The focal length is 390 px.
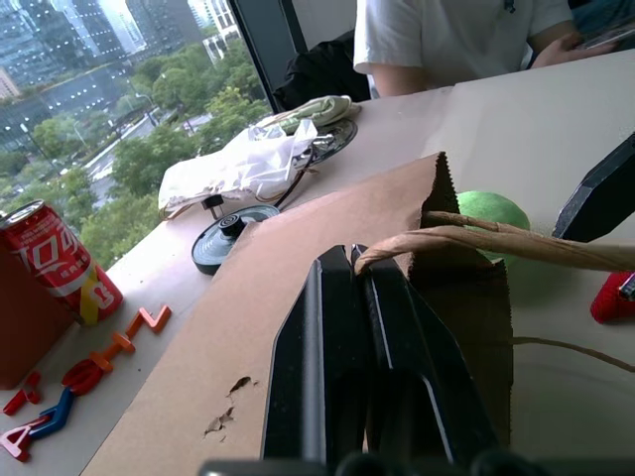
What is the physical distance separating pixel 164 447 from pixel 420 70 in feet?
2.751

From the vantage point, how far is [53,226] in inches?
15.56

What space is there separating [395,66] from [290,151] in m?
0.374

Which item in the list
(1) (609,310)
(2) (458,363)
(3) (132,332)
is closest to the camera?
(2) (458,363)

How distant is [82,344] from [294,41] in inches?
31.01

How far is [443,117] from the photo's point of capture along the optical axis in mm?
592

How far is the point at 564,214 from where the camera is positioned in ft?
0.571

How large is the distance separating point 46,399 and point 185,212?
334 mm

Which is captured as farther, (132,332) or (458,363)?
(132,332)

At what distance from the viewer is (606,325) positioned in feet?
0.749

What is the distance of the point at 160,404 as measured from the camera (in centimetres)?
15.5

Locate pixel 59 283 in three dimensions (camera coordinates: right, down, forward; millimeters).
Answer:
(-274, 44, 410)

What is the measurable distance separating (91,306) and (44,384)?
0.285 ft

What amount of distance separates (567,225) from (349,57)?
813mm

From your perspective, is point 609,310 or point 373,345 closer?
point 373,345

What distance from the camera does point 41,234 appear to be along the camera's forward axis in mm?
386

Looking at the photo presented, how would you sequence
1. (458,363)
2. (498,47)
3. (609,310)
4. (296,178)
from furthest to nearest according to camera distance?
(498,47)
(296,178)
(609,310)
(458,363)

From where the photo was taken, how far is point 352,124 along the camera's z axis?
701mm

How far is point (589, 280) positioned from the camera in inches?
10.19

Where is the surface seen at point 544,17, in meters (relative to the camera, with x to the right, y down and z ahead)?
(0.483, -0.481, 0.831)

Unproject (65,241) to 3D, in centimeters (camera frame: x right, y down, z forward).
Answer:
(-26.6, 0.0, 40.9)

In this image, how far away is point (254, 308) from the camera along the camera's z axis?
7.04 inches
